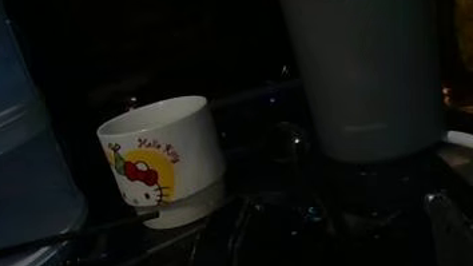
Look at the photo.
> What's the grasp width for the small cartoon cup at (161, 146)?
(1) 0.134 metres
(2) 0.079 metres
(2)
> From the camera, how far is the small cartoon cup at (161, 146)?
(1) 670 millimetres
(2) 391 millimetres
(2)
